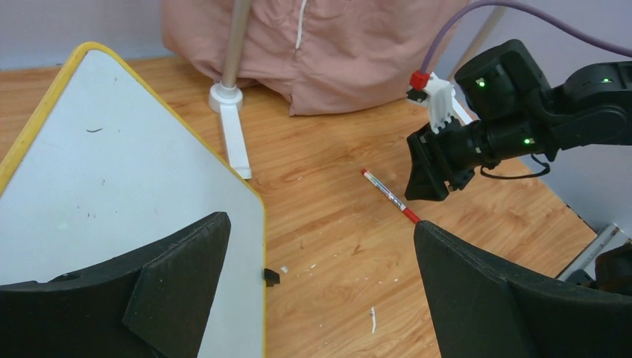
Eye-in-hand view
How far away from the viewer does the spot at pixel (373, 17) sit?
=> roughly 491 mm
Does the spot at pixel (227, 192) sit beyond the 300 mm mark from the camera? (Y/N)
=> Y
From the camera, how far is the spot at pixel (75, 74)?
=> roughly 222 mm
